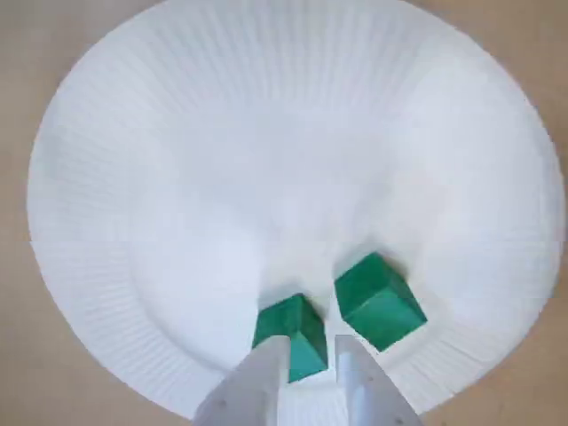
The white paper plate at column 266, row 134 and the surface at column 428, row 51 are 0.053 m apart.
The white paper plate at column 266, row 134 has a depth from the camera of 0.105 m.
Between the surface at column 438, row 253 and the surface at column 172, row 343, the one that lies farther from the camera is the surface at column 172, row 343.
The estimated depth of the surface at column 82, row 310 from the camera is 0.137 m.
Looking through the camera, the surface at column 295, row 61 is about 0.095 m away.
